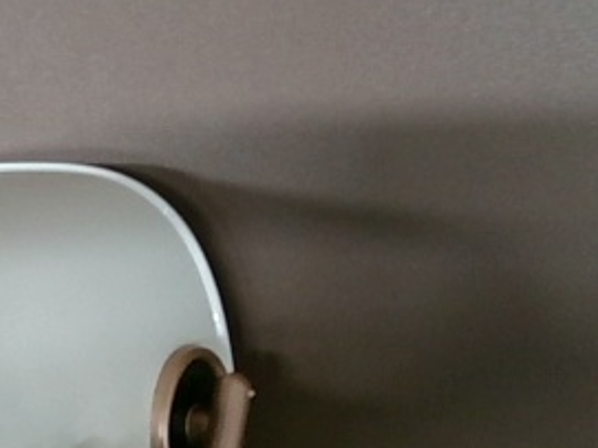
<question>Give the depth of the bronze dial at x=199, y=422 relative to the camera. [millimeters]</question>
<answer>211</answer>
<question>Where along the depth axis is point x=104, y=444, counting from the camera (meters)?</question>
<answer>0.18</answer>
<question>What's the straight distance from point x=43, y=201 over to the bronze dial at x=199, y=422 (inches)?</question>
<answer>3</answer>
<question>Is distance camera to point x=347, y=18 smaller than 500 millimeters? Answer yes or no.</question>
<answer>yes</answer>
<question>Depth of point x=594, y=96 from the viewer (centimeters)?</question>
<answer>21</answer>
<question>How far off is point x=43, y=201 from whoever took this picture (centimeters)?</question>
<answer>20</answer>
